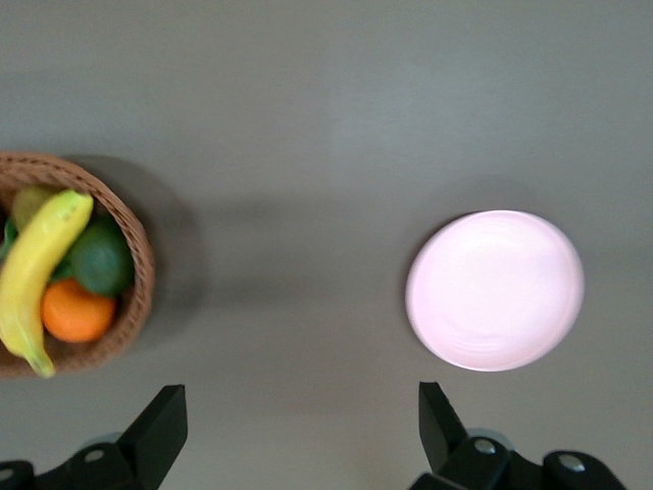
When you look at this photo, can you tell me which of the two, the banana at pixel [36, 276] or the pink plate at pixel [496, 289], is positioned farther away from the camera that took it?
pink plate
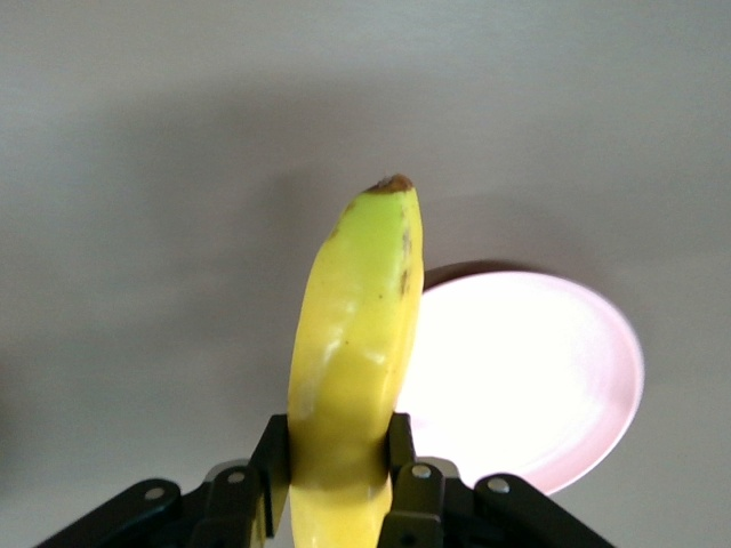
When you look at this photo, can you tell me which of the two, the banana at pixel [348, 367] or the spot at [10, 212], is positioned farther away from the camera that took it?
spot at [10, 212]
